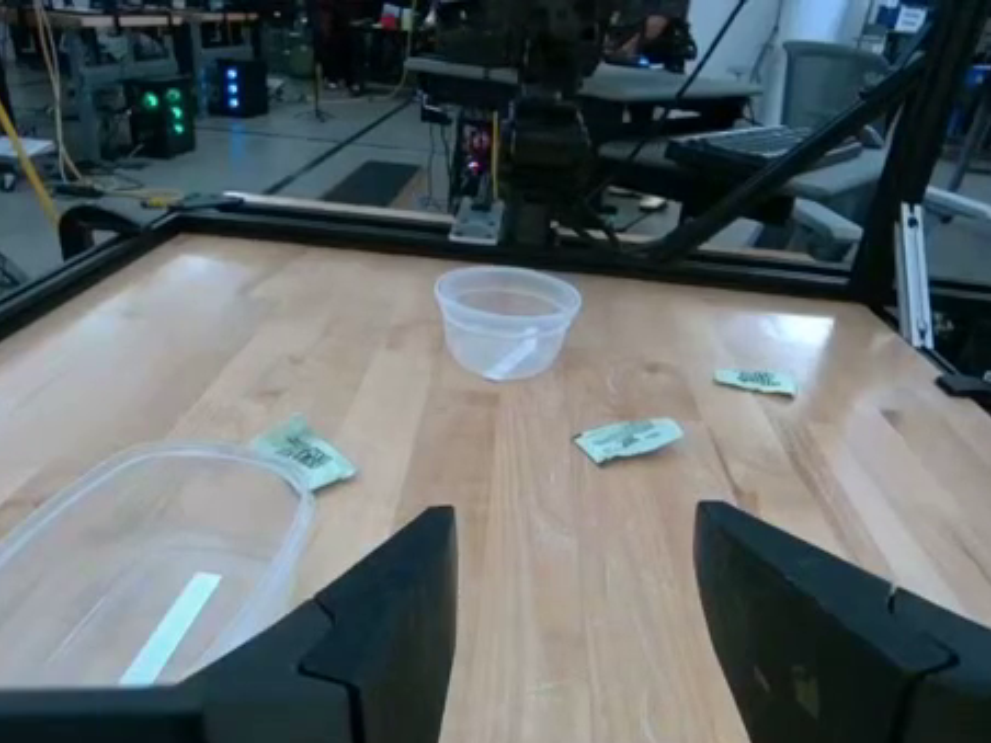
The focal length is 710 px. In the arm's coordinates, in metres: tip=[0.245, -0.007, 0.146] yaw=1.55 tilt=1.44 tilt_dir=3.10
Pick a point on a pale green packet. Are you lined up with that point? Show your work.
Pale green packet: pixel (623, 439)
Going straight down, the gripper lands: below the image
Error right in the image ≈ 0.082 m
Error up in the image ≈ 0.302 m
Image right, in the arm's axes = (cos(yaw), sin(yaw)) = (cos(1.55), sin(1.55)) = (0.021, 1.000)
Image up, in the arm's axes = (-sin(yaw), cos(yaw)) = (-1.000, 0.021)
Move = error right · image right + error up · image up = 0.082 · (0.021, 1.000) + 0.302 · (-1.000, 0.021) = (-0.300, 0.088) m
New position = tip + move = (0.245, -0.007) + (-0.300, 0.088) = (-0.055, 0.081) m
Distance to move = √((-0.300)² + 0.088²) = 0.313 m
Lined up (within 0.02 m)? 0.313 ≥ 0.02, so no
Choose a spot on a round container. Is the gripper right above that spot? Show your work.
Round container: pixel (516, 338)
Going straight down, the gripper lands: below the image
Error right in the image ≈ 0.010 m
Error up in the image ≈ 0.377 m
Image right, in the arm's axes = (cos(yaw), sin(yaw)) = (cos(1.55), sin(1.55)) = (0.021, 1.000)
Image up, in the arm's axes = (-sin(yaw), cos(yaw)) = (-1.000, 0.021)
Move = error right · image right + error up · image up = 0.010 · (0.021, 1.000) + 0.377 · (-1.000, 0.021) = (-0.377, 0.018) m
New position = tip + move = (0.245, -0.007) + (-0.377, 0.018) = (-0.132, 0.011) m
Distance to move = √((-0.377)² + 0.018²) = 0.377 m
Lined up (within 0.02 m)? 0.377 ≥ 0.02, so no
